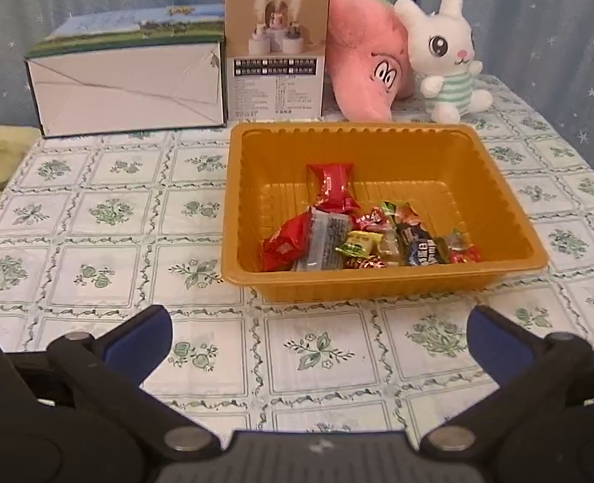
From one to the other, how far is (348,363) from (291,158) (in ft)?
0.76

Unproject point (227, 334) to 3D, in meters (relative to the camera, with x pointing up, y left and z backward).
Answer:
(-0.076, 0.057, -0.361)

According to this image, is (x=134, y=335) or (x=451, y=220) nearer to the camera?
(x=134, y=335)

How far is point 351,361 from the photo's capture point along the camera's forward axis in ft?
1.13

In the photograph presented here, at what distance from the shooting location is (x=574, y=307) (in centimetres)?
37.8

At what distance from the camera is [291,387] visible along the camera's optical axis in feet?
1.08

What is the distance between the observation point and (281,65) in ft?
1.82

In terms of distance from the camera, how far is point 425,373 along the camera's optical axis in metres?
0.34

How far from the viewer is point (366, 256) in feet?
1.30

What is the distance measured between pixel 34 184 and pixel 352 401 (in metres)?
0.44

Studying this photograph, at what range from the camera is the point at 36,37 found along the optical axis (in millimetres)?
857

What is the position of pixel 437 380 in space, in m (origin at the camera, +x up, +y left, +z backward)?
(-0.111, -0.109, -0.331)

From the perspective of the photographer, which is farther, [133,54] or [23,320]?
[133,54]

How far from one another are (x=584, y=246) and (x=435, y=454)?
48.8 centimetres

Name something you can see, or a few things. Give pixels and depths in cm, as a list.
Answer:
- floral tablecloth (104, 252): 41.4 cm
- snacks (369, 242): 40.1 cm

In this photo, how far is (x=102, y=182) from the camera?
1.613 ft

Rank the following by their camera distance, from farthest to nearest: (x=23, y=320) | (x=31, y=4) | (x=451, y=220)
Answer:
(x=31, y=4), (x=451, y=220), (x=23, y=320)

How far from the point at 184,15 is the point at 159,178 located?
0.875ft
